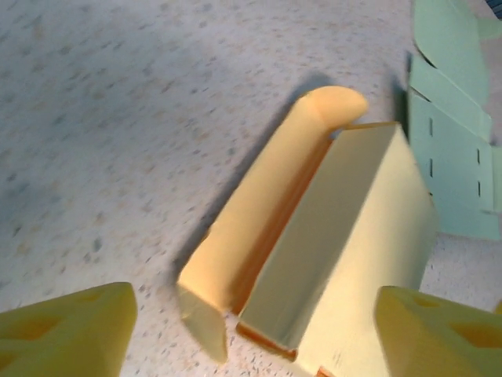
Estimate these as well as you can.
<question>Where does the pale yellow paper box @ (325, 224) sit, left or right, with respect to the gripper?</question>
<answer>right</answer>
<question>5 centimetres forward along the gripper axis — would that still leave it short of the pale yellow paper box @ (325, 224)?</question>
<answer>yes</answer>
